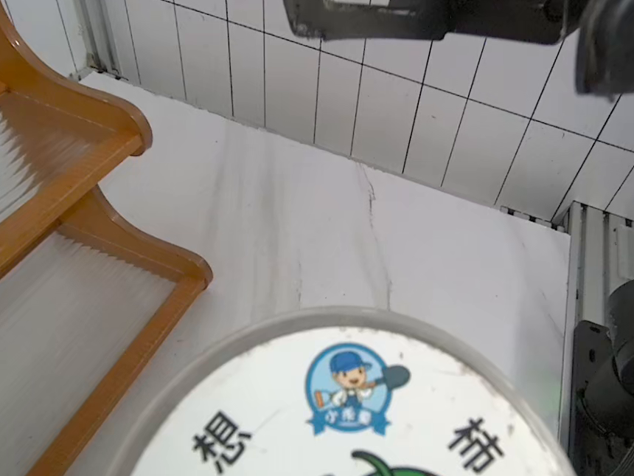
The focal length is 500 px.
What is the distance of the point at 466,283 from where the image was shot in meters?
0.540

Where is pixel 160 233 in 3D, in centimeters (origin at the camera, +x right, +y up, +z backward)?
(-16.3, 0.1, -53.9)

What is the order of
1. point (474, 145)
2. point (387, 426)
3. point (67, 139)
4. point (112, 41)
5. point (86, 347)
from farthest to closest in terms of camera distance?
point (112, 41) → point (474, 145) → point (86, 347) → point (67, 139) → point (387, 426)

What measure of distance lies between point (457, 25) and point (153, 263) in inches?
14.88

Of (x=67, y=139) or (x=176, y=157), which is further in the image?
(x=176, y=157)

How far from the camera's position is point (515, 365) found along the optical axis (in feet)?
1.542

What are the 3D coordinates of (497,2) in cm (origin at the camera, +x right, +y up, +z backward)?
(6.3, 7.4, -17.8)

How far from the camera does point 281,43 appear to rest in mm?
671

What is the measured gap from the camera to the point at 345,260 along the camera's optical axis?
1.783 ft

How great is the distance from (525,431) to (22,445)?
40.8 cm

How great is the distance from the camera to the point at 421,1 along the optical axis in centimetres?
18.1

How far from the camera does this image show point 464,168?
27.05 inches

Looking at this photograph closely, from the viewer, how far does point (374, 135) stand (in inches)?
27.68

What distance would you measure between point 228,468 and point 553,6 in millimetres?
168

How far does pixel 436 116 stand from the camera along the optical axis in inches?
26.01

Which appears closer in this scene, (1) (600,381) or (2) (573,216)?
(1) (600,381)

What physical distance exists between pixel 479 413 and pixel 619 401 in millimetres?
395

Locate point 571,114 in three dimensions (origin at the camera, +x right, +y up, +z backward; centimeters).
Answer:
(30.9, 13.6, -60.5)

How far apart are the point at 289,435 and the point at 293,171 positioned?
57.1 centimetres

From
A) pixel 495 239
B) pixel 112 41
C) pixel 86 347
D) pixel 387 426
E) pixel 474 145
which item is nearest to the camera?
pixel 387 426

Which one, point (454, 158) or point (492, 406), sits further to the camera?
point (454, 158)

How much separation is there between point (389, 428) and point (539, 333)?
0.482 metres

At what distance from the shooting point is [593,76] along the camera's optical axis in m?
0.105
